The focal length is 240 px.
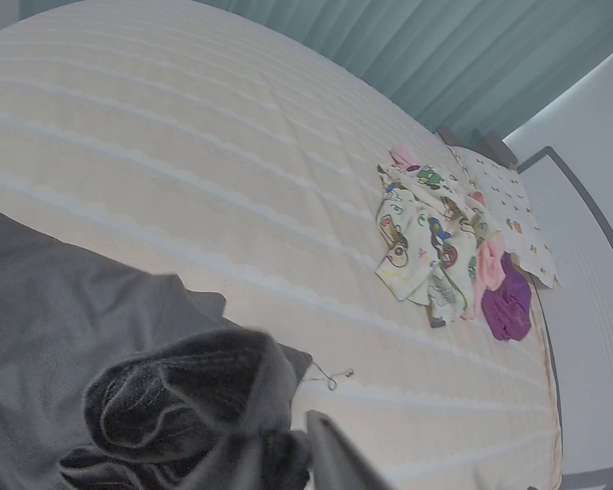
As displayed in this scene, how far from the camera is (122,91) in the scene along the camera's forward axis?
0.803 ft

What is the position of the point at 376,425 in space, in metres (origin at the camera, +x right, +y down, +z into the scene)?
(0.070, 0.165, 0.185)

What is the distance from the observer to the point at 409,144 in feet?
2.331

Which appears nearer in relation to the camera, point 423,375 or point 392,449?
point 392,449

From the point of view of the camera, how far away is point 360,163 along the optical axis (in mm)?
430

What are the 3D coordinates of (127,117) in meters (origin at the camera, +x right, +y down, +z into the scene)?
(-0.198, -0.156, 0.227)

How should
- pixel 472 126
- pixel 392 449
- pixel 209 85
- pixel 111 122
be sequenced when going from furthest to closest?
1. pixel 472 126
2. pixel 209 85
3. pixel 111 122
4. pixel 392 449

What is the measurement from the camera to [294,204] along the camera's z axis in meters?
0.280

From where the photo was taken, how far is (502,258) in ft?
1.449

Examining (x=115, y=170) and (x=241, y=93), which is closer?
(x=115, y=170)

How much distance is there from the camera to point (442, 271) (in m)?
0.299

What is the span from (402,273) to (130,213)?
29.6 cm

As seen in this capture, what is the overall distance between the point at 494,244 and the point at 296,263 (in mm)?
372

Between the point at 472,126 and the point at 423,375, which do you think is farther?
the point at 472,126

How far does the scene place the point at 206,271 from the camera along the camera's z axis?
18.4cm

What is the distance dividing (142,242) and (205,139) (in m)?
0.155

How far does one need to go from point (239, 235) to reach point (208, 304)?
75 mm

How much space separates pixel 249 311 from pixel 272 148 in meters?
0.225

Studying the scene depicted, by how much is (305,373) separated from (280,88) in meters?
0.501

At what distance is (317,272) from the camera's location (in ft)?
0.800

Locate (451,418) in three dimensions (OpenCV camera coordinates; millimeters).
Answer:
(197, 215, 241)

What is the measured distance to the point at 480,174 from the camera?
933mm

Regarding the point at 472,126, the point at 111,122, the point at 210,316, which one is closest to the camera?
the point at 210,316
